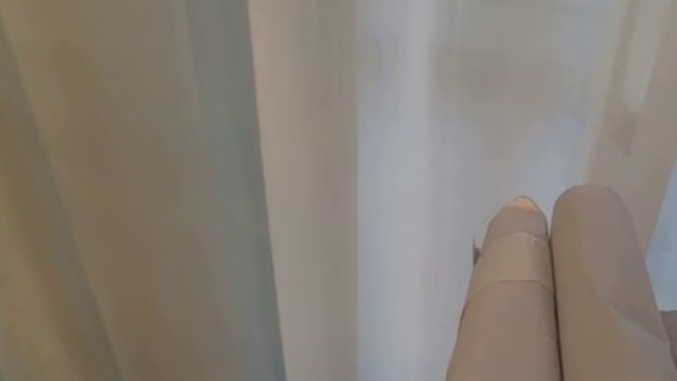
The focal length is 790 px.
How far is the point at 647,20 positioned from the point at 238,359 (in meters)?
0.427

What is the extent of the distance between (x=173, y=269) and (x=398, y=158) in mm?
187

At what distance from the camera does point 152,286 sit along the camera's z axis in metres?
0.602

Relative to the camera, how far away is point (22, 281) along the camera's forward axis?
610mm

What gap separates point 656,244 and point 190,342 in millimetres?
370

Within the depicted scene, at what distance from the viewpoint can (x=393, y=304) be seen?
24.59 inches

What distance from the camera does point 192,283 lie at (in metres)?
0.606

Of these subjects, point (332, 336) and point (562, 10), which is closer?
point (562, 10)

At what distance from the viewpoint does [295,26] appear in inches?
18.68

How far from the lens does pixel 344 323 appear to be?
638mm

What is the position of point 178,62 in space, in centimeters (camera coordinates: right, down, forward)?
(-9.2, -7.4, 50.2)

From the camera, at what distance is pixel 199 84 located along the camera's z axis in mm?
516

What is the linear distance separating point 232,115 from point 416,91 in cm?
12.1

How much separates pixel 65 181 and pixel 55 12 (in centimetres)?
11.5

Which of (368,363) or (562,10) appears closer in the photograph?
(562,10)

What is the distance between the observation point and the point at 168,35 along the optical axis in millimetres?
491

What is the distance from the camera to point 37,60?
1.615ft

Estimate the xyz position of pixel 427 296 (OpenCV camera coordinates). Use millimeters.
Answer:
(70, 83, 605)

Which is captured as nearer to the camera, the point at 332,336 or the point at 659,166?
the point at 659,166

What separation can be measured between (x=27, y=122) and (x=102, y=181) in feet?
0.179

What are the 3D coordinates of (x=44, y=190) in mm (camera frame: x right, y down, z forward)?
(-187, 2, 556)
